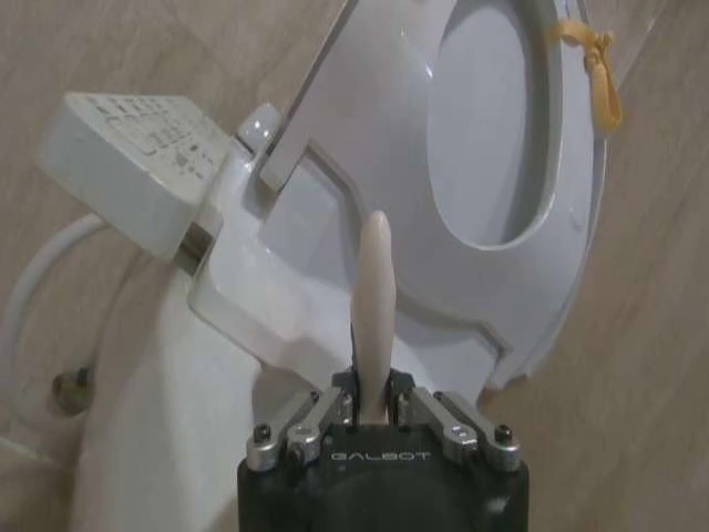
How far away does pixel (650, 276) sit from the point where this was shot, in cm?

68 centimeters

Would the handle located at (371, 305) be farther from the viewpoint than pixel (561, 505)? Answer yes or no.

no

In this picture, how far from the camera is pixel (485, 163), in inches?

19 inches

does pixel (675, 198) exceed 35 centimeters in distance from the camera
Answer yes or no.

yes

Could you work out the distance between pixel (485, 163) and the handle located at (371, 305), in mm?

392 millimeters

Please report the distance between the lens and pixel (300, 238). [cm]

38 centimeters

